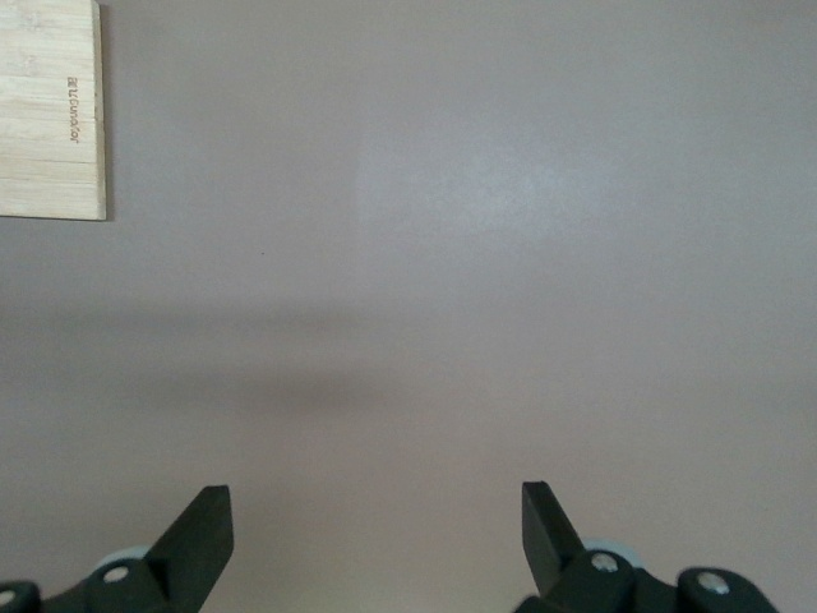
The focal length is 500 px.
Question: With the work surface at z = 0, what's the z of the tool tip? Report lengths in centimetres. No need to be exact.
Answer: 44

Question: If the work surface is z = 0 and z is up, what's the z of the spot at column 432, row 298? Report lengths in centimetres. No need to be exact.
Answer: 0

